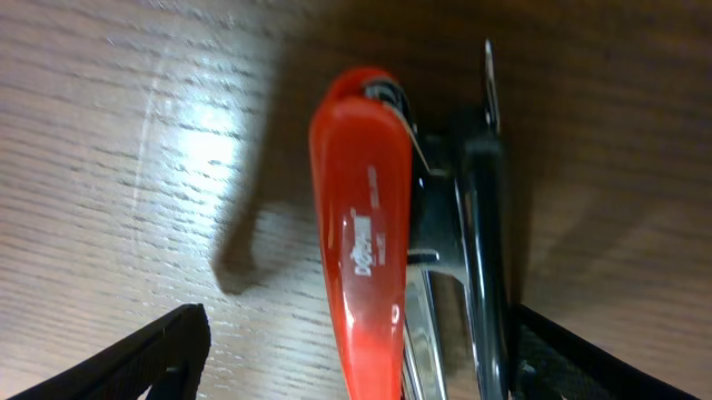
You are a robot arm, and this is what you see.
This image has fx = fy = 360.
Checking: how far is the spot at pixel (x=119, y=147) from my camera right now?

3.3 in

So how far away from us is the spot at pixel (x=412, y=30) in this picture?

2.5 in

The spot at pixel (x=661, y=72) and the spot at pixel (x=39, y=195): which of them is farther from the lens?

the spot at pixel (x=39, y=195)

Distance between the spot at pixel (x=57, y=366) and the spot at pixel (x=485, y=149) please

6.9 in

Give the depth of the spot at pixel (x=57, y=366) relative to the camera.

5.5 in

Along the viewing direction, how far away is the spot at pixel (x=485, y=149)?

2.4 in

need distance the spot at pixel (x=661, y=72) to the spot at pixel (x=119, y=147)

4.3 in

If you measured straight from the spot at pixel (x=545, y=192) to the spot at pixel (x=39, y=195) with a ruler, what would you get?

4.9 in

